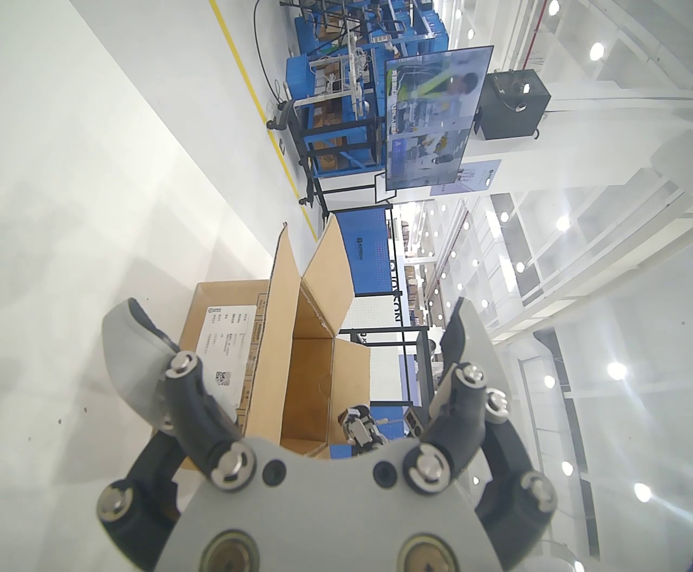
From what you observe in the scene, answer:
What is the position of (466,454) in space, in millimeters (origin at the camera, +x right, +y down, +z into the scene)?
(35, 42, 64)

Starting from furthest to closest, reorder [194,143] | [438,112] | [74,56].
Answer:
1. [438,112]
2. [194,143]
3. [74,56]

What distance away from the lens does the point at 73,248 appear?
0.736 ft

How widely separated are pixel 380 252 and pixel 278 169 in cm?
190.2

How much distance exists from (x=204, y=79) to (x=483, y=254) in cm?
583.8

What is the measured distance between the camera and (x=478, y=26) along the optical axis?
3.826 metres

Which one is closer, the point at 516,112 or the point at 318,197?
the point at 516,112

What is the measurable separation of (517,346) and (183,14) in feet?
21.751

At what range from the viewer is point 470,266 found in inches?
229.49

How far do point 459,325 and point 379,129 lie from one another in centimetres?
296.0

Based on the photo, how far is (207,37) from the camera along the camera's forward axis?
141.4 cm

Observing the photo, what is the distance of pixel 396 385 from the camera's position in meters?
3.082

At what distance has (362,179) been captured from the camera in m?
3.516

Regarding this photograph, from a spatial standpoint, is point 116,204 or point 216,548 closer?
point 216,548

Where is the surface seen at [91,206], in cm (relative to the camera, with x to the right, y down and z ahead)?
(-23.5, -8.3, 24.0)

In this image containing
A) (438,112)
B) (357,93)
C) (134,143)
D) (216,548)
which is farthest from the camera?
(357,93)

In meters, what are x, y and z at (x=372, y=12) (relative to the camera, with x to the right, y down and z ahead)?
(0.563, -3.757, 3.244)

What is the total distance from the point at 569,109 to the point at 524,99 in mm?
973

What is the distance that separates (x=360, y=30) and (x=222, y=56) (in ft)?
9.350

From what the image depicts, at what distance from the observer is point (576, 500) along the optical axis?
151.70 inches

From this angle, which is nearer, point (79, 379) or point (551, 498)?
point (551, 498)

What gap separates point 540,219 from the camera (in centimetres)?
439.0

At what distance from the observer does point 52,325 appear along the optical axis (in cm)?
20.5
